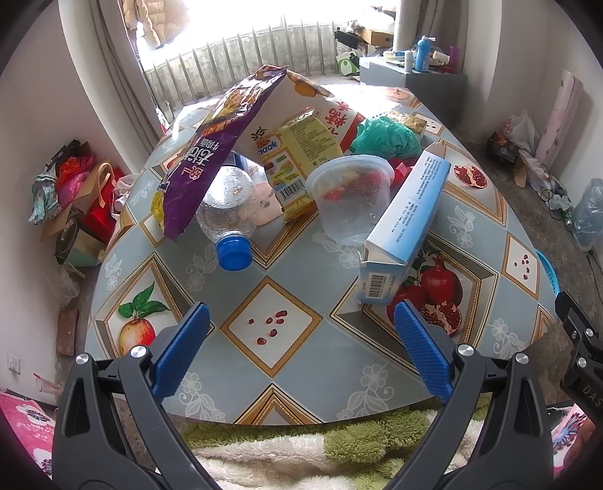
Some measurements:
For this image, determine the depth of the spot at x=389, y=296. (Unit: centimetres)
about 17.2 centimetres

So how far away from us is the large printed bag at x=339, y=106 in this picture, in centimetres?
about 24.8 centimetres

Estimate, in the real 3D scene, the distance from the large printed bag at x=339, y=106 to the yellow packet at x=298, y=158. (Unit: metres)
about 0.092 metres

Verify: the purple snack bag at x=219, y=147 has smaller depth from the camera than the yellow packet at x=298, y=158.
yep

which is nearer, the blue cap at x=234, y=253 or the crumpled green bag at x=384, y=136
the blue cap

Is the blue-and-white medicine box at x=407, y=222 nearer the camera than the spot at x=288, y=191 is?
yep

